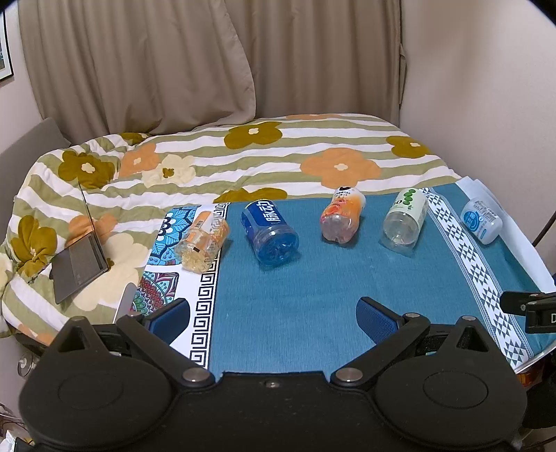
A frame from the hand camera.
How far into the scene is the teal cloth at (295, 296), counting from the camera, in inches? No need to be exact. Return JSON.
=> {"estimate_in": 14}
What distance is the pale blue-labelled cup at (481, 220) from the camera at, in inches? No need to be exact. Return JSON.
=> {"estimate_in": 14}
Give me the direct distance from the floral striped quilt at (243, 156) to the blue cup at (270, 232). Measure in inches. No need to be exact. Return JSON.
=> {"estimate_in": 29}
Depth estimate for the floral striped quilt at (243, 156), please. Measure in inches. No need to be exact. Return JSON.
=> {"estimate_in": 39}
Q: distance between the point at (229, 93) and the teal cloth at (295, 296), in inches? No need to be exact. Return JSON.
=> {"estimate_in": 48}
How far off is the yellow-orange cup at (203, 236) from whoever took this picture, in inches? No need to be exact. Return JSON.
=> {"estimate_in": 14}
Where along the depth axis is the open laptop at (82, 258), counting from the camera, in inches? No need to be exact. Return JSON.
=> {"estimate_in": 27}
